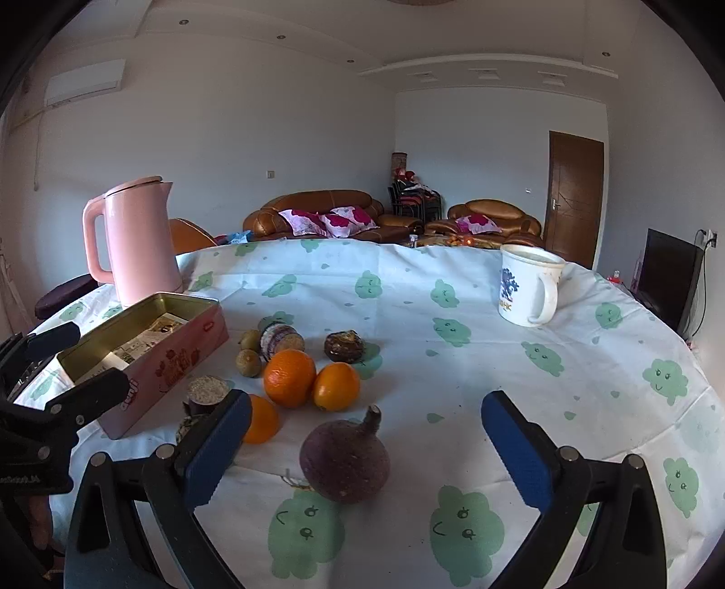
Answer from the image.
Prompt: How distant is the spot at (394, 241) from the spot at (581, 318) (m)?
Response: approximately 2.9 meters

Prompt: Find the depth of the spot at (371, 244). Use m.
Response: approximately 0.5 meters

Prompt: how about the spot at (362, 142), is it farther than 3 meters from the camera
Return a boolean.
Response: true

Prompt: How far from the spot at (362, 142) is the spot at (398, 178) (m)?
Response: approximately 0.8 meters

Prompt: How far off is the spot at (371, 244) from the spot at (210, 189) (m)?
Response: approximately 2.5 meters

Prompt: checking depth order, the spot at (581, 318) or the spot at (210, 189) nearer the camera?
Response: the spot at (581, 318)

Prompt: From where this photo was taken, how far away is the spot at (398, 178) (m)?
Response: approximately 4.1 meters

